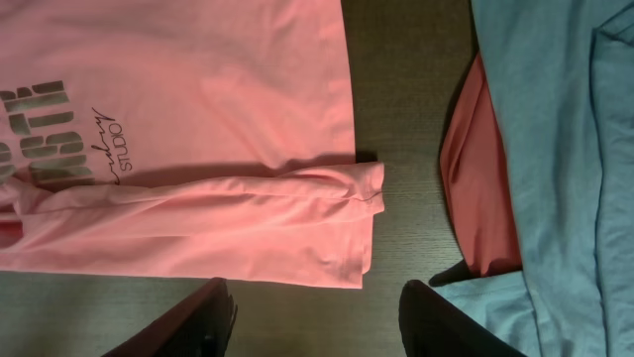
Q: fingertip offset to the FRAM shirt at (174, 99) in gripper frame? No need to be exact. Left: 123 millimeters / up: 17 millimeters / forward: 209 millimeters
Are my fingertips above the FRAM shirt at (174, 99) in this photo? No
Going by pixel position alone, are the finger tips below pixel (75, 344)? No
